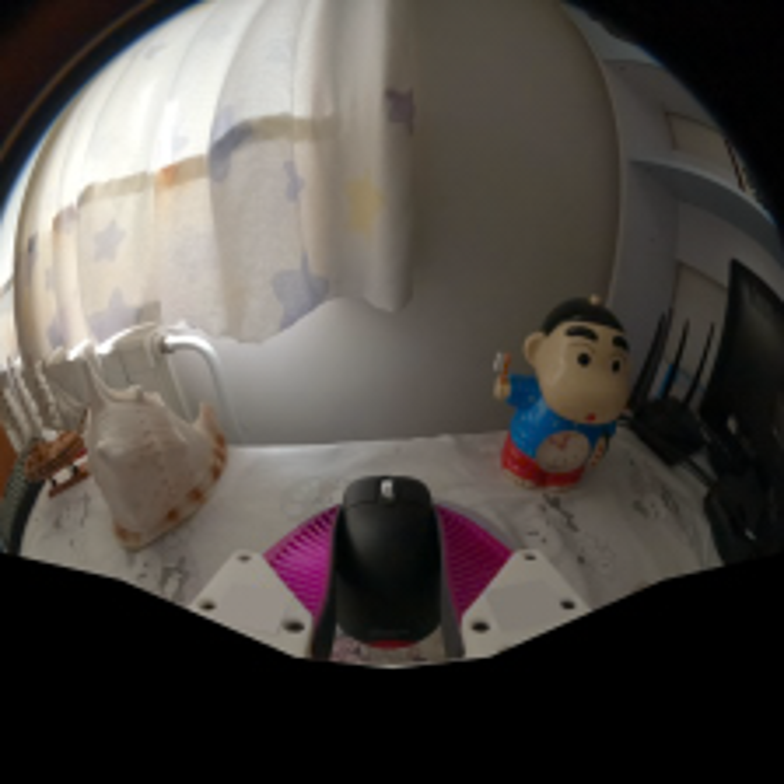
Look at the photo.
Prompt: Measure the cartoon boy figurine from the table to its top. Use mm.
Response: About 215 millimetres.

